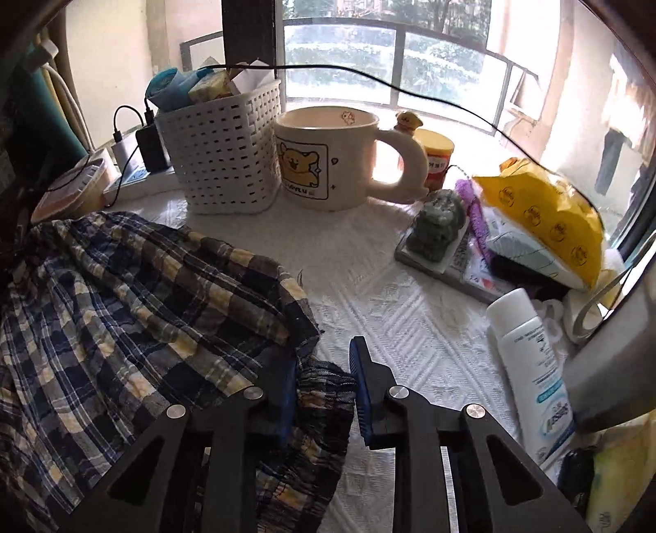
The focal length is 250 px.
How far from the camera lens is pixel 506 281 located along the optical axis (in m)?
0.153

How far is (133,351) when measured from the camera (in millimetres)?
113

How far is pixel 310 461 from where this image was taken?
0.089m

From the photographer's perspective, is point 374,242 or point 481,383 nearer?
point 481,383

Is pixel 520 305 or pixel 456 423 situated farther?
pixel 520 305

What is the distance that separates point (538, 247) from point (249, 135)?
9.32 inches

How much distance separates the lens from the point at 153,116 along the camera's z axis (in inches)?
8.38

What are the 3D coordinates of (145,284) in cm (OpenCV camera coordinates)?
(-13.3, 0.3, 15.2)

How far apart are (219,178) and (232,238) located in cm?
5.5

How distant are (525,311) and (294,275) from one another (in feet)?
0.512

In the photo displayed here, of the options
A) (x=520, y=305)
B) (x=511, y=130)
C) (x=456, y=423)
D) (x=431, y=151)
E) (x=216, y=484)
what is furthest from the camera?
(x=511, y=130)

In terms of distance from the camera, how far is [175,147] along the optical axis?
6.69 inches

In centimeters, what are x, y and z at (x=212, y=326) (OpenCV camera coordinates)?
(-6.7, 2.7, 13.7)

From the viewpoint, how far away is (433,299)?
161 mm

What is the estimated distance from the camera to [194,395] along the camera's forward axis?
0.105 metres

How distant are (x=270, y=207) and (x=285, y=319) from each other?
0.136 metres

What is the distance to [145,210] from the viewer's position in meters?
0.245

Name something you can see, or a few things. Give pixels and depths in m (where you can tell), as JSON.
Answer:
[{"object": "white woven basket", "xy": [224, 151], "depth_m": 0.174}, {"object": "white bottle", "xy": [529, 369], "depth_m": 0.102}, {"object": "yellow bag", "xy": [545, 217]}, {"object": "large cartoon mug", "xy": [328, 159], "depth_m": 0.183}, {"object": "pants", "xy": [135, 303], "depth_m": 0.139}]
